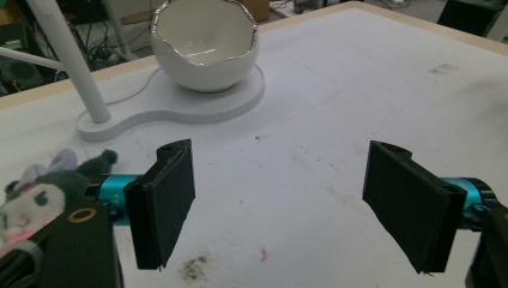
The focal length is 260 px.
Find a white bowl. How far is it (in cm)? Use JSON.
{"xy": [205, 46], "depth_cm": 37.5}
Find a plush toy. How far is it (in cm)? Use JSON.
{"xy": [49, 187], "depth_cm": 18.7}
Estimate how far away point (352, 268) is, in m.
0.200
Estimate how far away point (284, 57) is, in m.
0.455
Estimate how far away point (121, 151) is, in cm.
28.9
